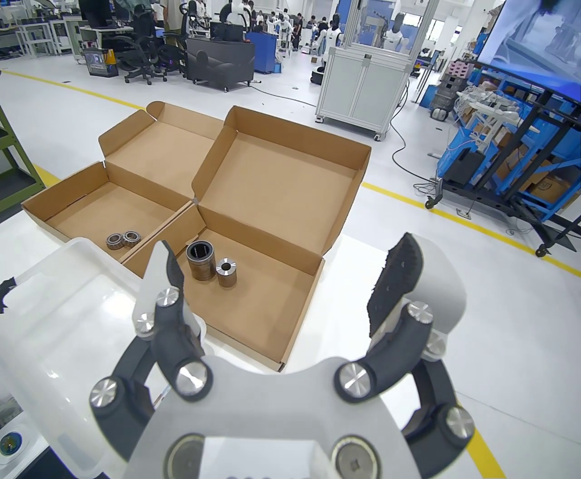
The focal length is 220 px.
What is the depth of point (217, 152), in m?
0.482
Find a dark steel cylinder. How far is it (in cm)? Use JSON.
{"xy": [200, 260], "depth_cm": 39.5}
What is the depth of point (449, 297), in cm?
7.4
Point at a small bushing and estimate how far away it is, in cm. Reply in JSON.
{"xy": [226, 273], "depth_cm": 40.8}
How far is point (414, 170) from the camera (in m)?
2.358
